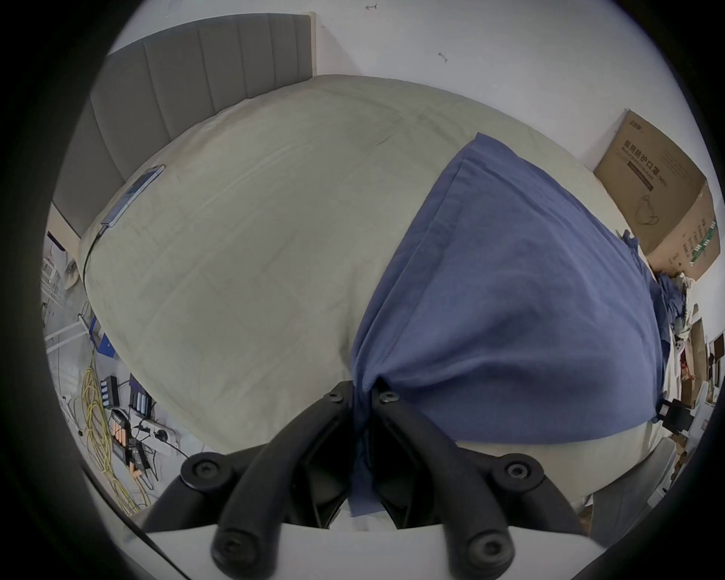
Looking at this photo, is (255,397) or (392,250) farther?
(392,250)

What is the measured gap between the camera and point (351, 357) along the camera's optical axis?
0.386 ft

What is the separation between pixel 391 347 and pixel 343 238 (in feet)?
0.285

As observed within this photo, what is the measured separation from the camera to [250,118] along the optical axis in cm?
30.6

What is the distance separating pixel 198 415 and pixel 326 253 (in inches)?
5.59

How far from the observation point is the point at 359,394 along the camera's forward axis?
0.100 m

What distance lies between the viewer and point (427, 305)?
13.7 centimetres

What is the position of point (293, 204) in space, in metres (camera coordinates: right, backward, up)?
(-0.062, -0.173, 0.076)

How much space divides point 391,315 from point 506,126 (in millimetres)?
734

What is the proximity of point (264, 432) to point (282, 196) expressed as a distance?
0.189 m

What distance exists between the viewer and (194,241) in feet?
0.496

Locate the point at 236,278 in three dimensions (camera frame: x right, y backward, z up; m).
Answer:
(-0.091, -0.137, 0.009)

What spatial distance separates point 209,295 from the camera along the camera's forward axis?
0.129m

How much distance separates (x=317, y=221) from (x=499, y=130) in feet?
1.840

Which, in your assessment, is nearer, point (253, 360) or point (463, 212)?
point (253, 360)

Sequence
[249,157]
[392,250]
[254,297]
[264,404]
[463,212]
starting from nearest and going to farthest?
1. [264,404]
2. [254,297]
3. [392,250]
4. [463,212]
5. [249,157]

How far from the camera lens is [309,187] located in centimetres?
18.6

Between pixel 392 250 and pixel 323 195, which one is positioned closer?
pixel 392 250

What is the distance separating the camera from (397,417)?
73mm

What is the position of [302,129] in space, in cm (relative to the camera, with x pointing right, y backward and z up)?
(-9.3, -25.9, 24.8)

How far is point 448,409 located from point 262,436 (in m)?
0.112

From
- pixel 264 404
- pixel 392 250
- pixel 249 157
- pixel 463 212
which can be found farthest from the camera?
pixel 249 157

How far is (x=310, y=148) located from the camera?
0.739 ft
